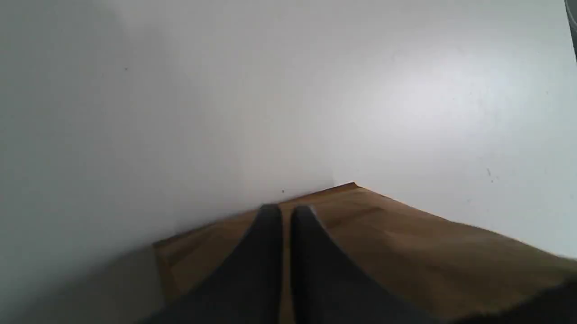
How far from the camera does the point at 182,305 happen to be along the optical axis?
0.218ft

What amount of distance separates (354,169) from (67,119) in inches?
11.30

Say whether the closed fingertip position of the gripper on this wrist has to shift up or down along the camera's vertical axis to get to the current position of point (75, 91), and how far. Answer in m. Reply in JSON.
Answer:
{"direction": "up", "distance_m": 0.070}

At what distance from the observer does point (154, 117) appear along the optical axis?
1.225ft

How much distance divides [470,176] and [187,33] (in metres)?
0.39

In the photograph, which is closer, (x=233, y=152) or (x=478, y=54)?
(x=233, y=152)

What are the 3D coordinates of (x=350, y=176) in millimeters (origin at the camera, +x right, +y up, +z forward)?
(74, -42, 451)

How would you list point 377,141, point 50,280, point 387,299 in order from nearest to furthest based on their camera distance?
point 387,299 → point 50,280 → point 377,141

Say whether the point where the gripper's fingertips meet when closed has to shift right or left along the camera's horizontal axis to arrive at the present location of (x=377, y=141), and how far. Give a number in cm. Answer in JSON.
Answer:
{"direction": "right", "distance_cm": 10.7}

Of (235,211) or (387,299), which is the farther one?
(235,211)

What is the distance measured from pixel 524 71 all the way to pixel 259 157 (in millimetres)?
436

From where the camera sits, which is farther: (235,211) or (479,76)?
(479,76)

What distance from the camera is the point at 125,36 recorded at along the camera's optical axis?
0.37m

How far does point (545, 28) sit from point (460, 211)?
1.128 feet

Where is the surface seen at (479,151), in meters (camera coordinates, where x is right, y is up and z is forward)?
(0.258, -0.018, 0.538)

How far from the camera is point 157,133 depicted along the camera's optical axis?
37.3 cm

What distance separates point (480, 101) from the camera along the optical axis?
1.807 ft

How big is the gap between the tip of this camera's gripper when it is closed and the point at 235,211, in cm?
27.8

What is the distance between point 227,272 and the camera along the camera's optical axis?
0.263 ft

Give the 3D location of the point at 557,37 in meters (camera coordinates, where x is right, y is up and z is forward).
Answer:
(0.431, 0.160, 0.645)

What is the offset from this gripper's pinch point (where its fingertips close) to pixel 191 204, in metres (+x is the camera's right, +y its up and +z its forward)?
(-0.087, -0.031, 0.255)

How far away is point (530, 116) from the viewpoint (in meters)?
0.59

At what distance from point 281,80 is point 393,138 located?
0.15 meters

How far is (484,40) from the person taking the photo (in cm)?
57.1

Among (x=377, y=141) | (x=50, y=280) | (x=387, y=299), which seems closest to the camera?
(x=387, y=299)

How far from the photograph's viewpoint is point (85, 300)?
0.33 m

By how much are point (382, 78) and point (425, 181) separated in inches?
5.35
